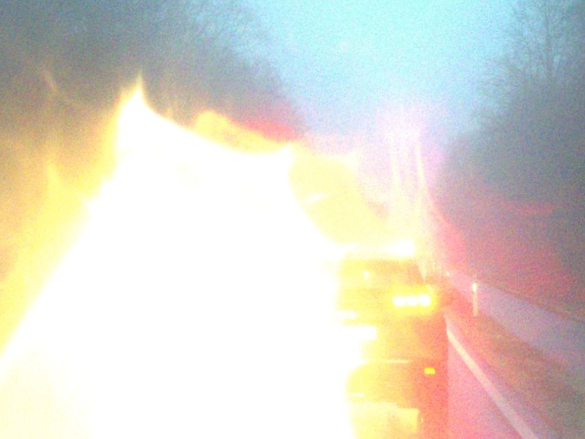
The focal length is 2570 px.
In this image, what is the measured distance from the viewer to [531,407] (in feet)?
68.1

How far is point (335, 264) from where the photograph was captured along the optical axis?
20935 millimetres

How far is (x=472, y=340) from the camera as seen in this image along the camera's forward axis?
20840mm

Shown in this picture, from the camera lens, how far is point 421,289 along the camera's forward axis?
68.4 ft

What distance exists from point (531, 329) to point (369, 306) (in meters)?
1.34

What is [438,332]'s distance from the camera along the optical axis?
20.9 m

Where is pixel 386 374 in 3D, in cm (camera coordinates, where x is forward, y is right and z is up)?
(2084, 76, -125)

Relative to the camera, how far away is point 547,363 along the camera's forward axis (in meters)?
20.8

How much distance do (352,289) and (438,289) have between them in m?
0.70

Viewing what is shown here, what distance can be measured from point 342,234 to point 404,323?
35.0 inches

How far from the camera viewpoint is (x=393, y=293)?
823 inches

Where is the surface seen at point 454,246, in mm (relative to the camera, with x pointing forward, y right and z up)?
(20993, 1327, -215)

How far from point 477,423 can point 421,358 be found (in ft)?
2.29

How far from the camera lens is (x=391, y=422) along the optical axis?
68.4 feet

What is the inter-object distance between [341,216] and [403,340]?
45.1 inches

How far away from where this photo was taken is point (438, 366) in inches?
822

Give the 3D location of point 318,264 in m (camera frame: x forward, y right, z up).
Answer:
(20.89, 0.21, -0.36)
